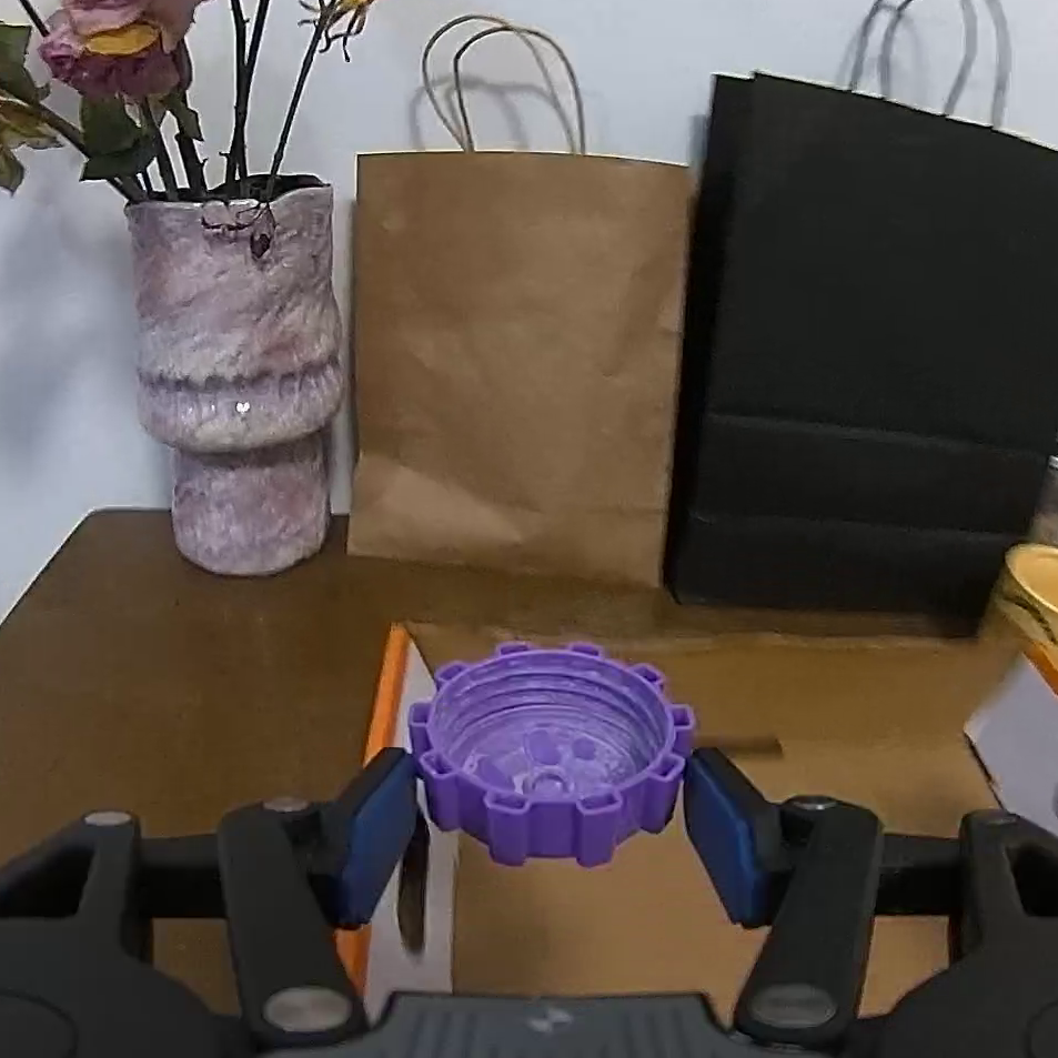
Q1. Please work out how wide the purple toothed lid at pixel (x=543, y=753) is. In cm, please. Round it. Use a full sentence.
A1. In reality, the purple toothed lid at pixel (x=543, y=753) is 5 cm wide.

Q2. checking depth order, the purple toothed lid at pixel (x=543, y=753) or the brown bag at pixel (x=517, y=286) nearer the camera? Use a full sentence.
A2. Looking at the purple toothed lid at pixel (x=543, y=753) and the brown bag at pixel (x=517, y=286), the camera sits closer to the purple toothed lid.

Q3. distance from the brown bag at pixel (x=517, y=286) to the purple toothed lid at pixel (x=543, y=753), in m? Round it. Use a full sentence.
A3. The vector from the brown bag at pixel (x=517, y=286) to the purple toothed lid at pixel (x=543, y=753) has a length of 0.38 m.

